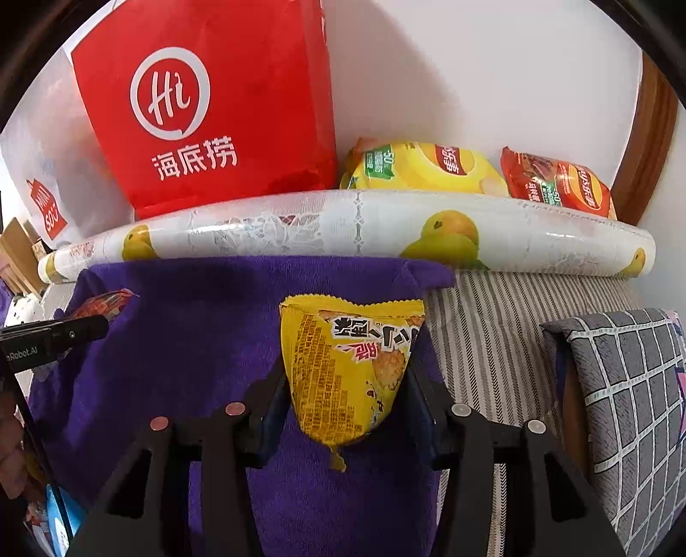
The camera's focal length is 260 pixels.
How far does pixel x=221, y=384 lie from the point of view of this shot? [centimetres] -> ~14.8 cm.
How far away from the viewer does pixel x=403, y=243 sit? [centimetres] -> ~16.1 cm.
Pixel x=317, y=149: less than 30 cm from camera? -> Yes.
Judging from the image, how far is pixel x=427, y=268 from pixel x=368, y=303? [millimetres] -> ~40 mm.
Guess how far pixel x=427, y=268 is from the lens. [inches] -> ~6.0 in.
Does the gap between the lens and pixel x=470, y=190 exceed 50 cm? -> No.
